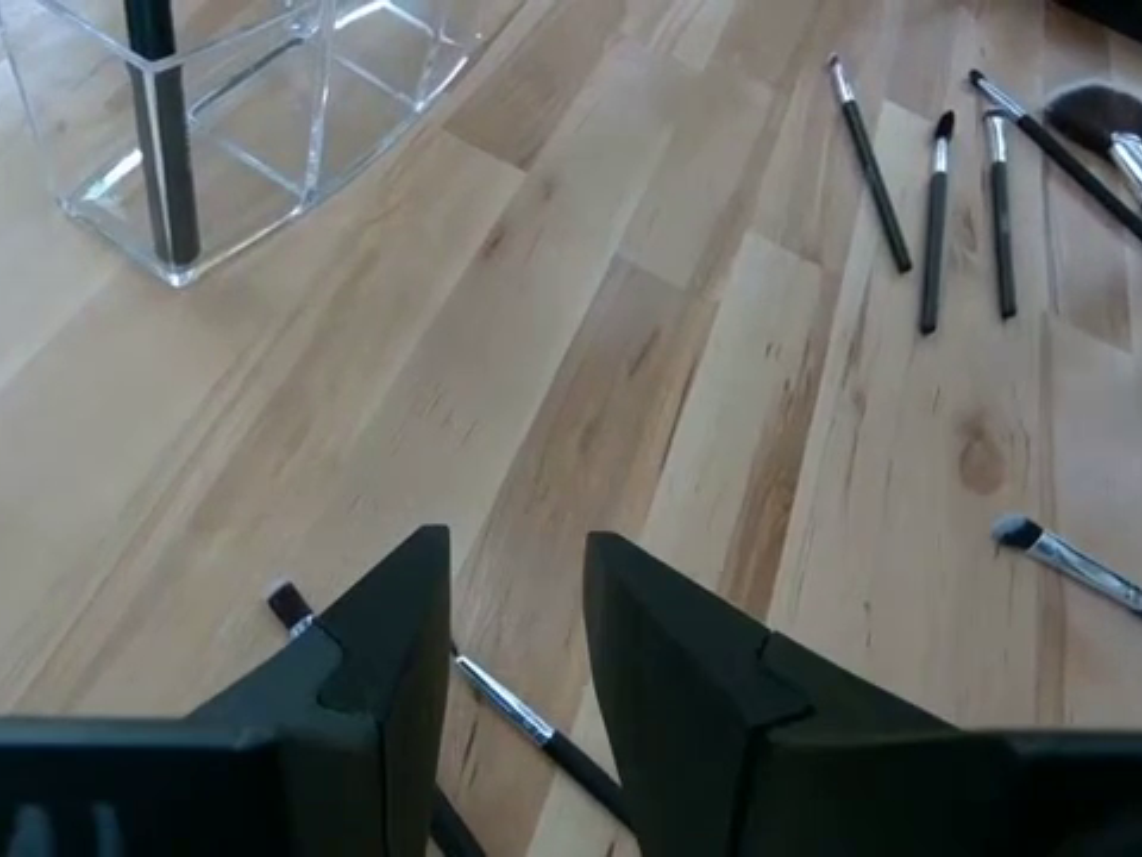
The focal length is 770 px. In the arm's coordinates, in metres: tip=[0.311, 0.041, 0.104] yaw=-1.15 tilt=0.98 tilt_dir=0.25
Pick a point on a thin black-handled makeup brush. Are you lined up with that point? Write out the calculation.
Thin black-handled makeup brush: pixel (1019, 534)
Going straight down, the gripper lands at: (411, 739)
Error right in the image ≈ 0.205 m
Error up in the image ≈ 0.074 m
Image right, in the arm's axes = (cos(yaw), sin(yaw)) = (cos(-1.15), sin(-1.15)) = (0.408, -0.913)
Image up, in the arm's axes = (-sin(yaw), cos(yaw)) = (0.913, 0.408)
Move = error right × image right + error up × image up = 0.205 × (0.408, -0.913) + 0.074 × (0.913, 0.408) = (0.151, -0.157) m
New position = tip + move = (0.311, 0.041) + (0.151, -0.157) = (0.462, -0.116) m
Length of the move = √(0.151² + (-0.157)²) = 0.218 m
Lined up (within 0.02 m)? 0.218 ≥ 0.02, so no
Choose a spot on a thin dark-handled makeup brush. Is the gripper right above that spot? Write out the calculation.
Thin dark-handled makeup brush: pixel (945, 120)
Going straight down, the gripper lands at: (411, 739)
Error right in the image ≈ 0.256 m
Error up in the image ≈ 0.303 m
Image right, in the arm's axes = (cos(yaw), sin(yaw)) = (cos(-1.15), sin(-1.15)) = (0.408, -0.913)
Image up, in the arm's axes = (-sin(yaw), cos(yaw)) = (0.913, 0.408)
Move = error right × image right + error up × image up = 0.256 × (0.408, -0.913) + 0.303 × (0.913, 0.408) = (0.381, -0.110) m
New position = tip + move = (0.311, 0.041) + (0.381, -0.110) = (0.692, -0.069) m
Length of the move = √(0.381² + (-0.110)²) = 0.397 m
Lined up (within 0.02 m)? 0.397 ≥ 0.02, so no
